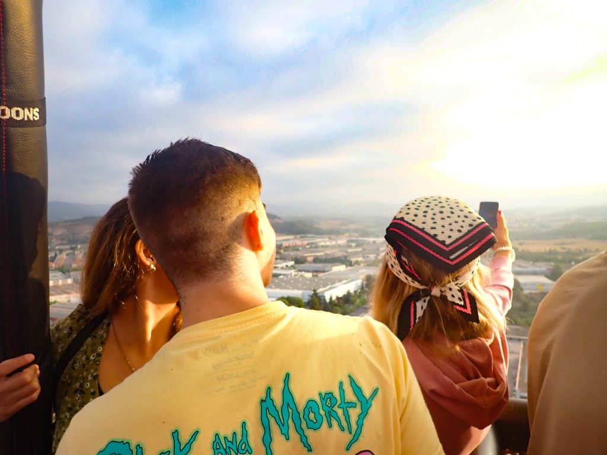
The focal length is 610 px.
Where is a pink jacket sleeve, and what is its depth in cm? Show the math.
Position in the image: (501, 282)
Edges: (500, 256), (504, 315)
Span in pixels = √((504 - 500)² + (315 - 256)²) = 59 px
Real span ≈ 12.7 cm
Distance = focal length · real span / span in pixels = 610 · 12.7 / 59 = 131.3 cm
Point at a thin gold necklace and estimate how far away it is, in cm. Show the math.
Position in the image: (121, 348)
Edges: (111, 321), (133, 372)
Span in pixels = √((133 - 111)² + (372 - 321)²) = 56 px
Real span ≈ 10.5 cm
Distance = focal length · real span / span in pixels = 610 · 10.5 / 56 = 114.4 cm
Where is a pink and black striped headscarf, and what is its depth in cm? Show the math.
Position in the image: (440, 249)
Edges: (403, 337), (446, 197)
Span in pixels = √((446 - 403)² + (337 - 197)²) = 146 px
Real span ≈ 25.6 cm
Distance = focal length · real span / span in pixels = 610 · 25.6 / 146 = 107.0 cm
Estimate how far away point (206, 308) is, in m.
0.787
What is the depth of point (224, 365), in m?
0.732
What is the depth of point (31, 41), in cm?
89.5
